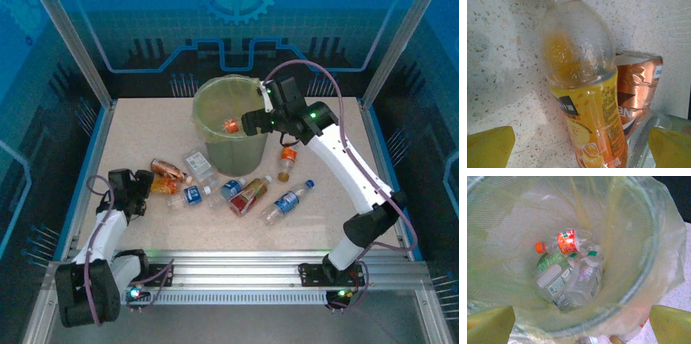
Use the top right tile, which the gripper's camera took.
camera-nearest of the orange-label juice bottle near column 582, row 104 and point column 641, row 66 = orange-label juice bottle near column 582, row 104
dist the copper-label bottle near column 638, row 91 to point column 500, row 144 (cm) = 13.8
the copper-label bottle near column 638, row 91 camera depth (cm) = 15.4
